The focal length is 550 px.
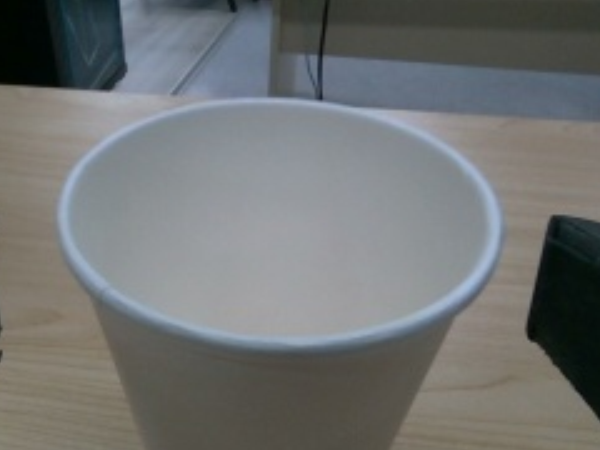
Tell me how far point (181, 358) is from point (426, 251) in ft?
0.237

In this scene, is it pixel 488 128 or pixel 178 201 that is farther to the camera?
pixel 488 128

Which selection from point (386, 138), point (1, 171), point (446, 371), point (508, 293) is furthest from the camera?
point (1, 171)

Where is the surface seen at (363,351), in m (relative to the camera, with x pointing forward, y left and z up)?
(0.085, -0.009, -0.019)

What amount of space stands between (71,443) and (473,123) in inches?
13.67

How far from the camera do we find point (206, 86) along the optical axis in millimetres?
2142

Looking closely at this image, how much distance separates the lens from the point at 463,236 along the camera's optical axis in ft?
0.385

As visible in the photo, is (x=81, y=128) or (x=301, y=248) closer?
(x=301, y=248)

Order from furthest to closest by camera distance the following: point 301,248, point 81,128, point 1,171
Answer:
point 81,128
point 1,171
point 301,248

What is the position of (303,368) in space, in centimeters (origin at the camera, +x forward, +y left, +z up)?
(7.7, 0.0, -2.0)

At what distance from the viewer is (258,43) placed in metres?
2.652

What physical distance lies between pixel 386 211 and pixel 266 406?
0.237 ft

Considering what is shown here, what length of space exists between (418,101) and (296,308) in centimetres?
210.1

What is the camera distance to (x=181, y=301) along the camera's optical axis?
153 mm

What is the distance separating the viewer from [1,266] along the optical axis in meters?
0.244

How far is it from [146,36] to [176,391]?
2865 mm

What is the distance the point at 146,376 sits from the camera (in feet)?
0.282

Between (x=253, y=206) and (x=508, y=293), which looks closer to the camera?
(x=253, y=206)

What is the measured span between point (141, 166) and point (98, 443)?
0.104m

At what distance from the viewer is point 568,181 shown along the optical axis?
0.354 m

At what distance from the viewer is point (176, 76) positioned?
7.312 ft

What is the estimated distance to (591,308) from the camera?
0.273 feet

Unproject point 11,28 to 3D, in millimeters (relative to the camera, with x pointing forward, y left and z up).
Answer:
(1284, 742, 507)
